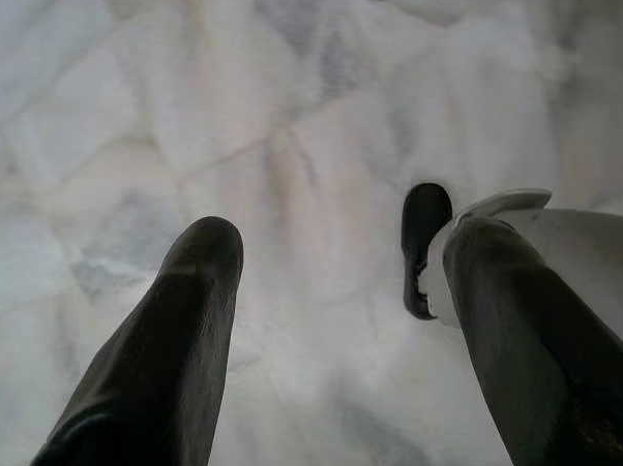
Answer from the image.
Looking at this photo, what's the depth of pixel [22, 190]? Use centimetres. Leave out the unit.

78.3

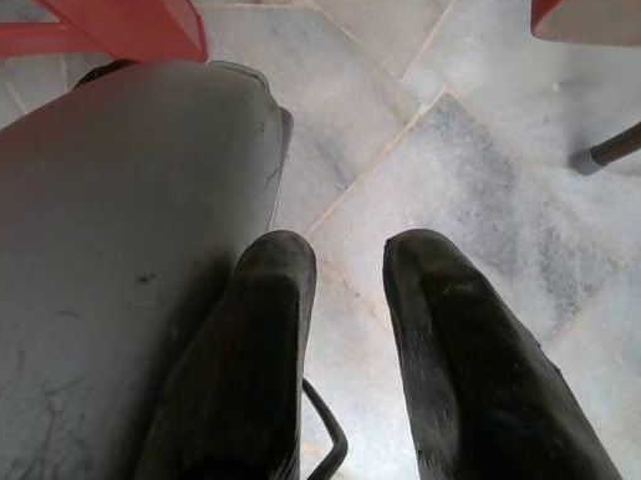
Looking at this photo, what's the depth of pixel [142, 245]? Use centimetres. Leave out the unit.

8.4

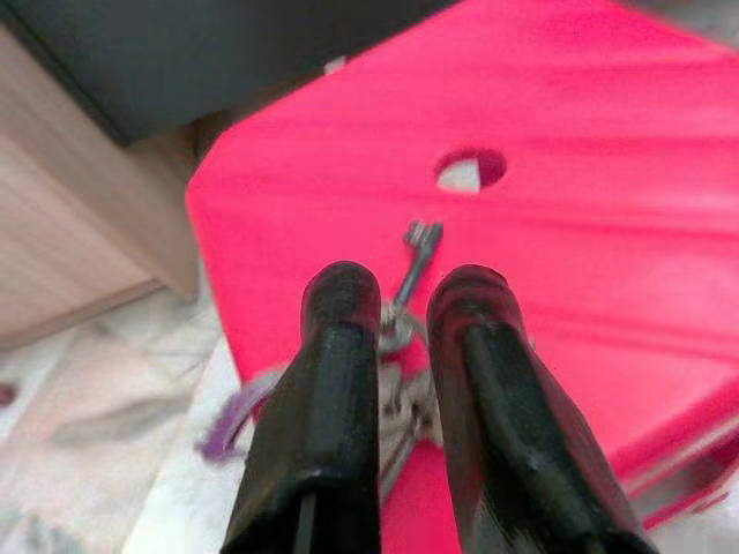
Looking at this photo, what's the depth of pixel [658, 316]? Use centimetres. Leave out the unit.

15.0

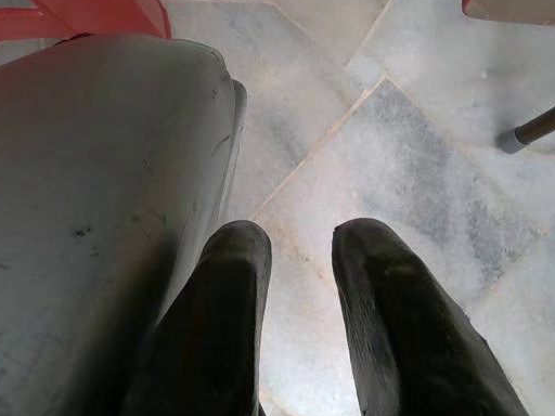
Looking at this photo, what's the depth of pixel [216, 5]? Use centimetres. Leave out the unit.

49.1

